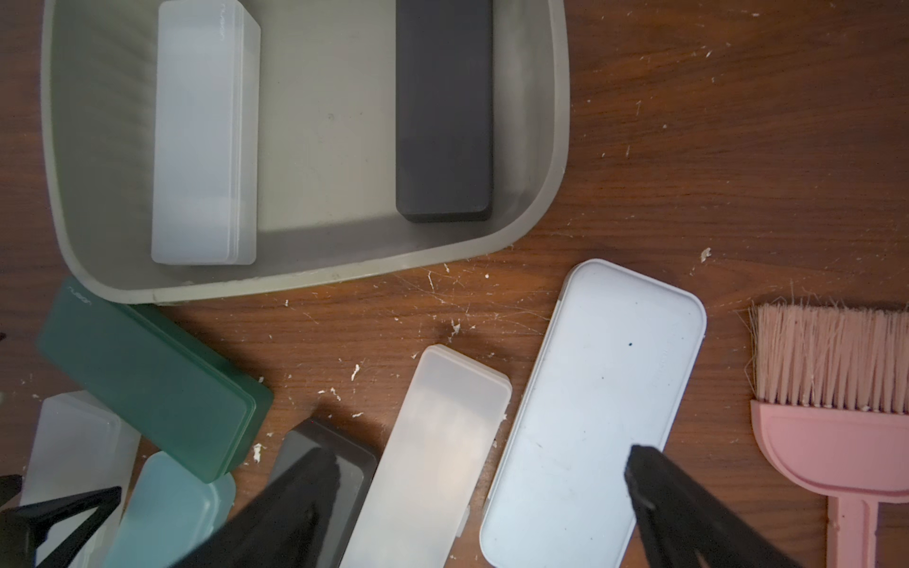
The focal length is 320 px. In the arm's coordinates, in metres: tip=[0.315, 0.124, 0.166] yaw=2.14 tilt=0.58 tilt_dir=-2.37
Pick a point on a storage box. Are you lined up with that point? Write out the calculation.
Storage box: pixel (336, 233)
Spot straight below the gripper: (490, 384)
Gap right in the image ≈ -0.125 m
Gap up in the image ≈ 0.106 m
Image right, in the arm's axes = (cos(yaw), sin(yaw)) = (cos(2.14), sin(2.14)) = (-0.539, 0.842)
Image up, in the arm's axes = (-sin(yaw), cos(yaw)) = (-0.842, -0.539)
Move = gap right × image right + gap up × image up = -0.125 × (-0.539, 0.842) + 0.106 × (-0.842, -0.539) = (-0.022, -0.162) m
Goal = tip + move = (0.315, 0.124) + (-0.022, -0.162) = (0.293, -0.038) m
Length of the move = √((-0.022)² + (-0.162)²) = 0.163 m
Lined up (within 0.02 m)? 0.163 ≥ 0.02, so no
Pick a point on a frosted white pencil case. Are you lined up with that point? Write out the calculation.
Frosted white pencil case: pixel (620, 348)
Spot straight below the gripper: (490, 384)
Gap right in the image ≈ 0.084 m
Gap up in the image ≈ 0.024 m
Image right, in the arm's axes = (cos(yaw), sin(yaw)) = (cos(2.14), sin(2.14)) = (-0.539, 0.842)
Image up, in the arm's axes = (-sin(yaw), cos(yaw)) = (-0.842, -0.539)
Move = gap right × image right + gap up × image up = 0.084 × (-0.539, 0.842) + 0.024 × (-0.842, -0.539) = (-0.065, 0.058) m
Goal = tip + move = (0.315, 0.124) + (-0.065, 0.058) = (0.250, 0.182) m
Length of the move = √((-0.065)² + 0.058²) = 0.087 m
Lined up (within 0.02 m)? 0.087 ≥ 0.02, so no
